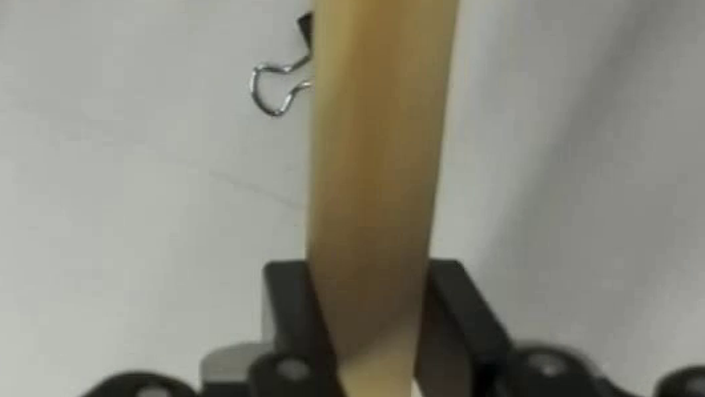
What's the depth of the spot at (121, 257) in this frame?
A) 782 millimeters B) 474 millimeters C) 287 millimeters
C) 287 millimeters
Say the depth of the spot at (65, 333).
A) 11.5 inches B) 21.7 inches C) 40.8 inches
A) 11.5 inches
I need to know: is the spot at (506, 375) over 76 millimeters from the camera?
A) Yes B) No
A) Yes
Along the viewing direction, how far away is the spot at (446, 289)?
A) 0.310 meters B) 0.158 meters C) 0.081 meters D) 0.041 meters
B) 0.158 meters
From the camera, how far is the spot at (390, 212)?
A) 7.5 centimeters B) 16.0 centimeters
B) 16.0 centimeters
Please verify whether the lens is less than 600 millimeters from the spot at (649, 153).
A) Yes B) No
A) Yes
